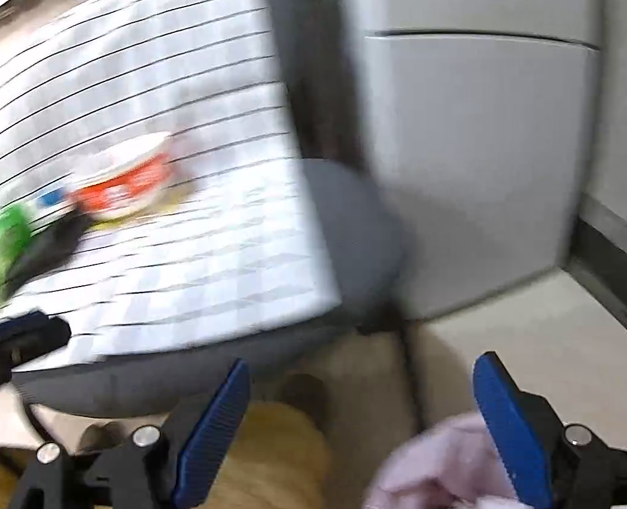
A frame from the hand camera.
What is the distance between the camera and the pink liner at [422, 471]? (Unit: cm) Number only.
30

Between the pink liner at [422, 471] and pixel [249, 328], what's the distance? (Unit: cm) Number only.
23

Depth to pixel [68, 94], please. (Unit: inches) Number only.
17

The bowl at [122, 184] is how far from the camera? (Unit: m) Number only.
0.40

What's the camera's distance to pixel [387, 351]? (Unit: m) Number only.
0.77

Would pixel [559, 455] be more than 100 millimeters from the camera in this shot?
No.

